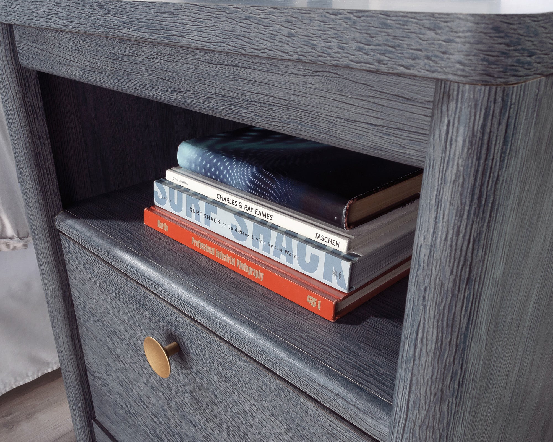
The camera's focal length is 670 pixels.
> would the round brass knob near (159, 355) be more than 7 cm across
No
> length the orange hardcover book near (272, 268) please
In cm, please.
26.7 cm
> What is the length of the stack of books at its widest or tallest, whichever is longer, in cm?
29.8 cm
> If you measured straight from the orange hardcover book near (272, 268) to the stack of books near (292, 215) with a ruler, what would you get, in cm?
6.4 cm
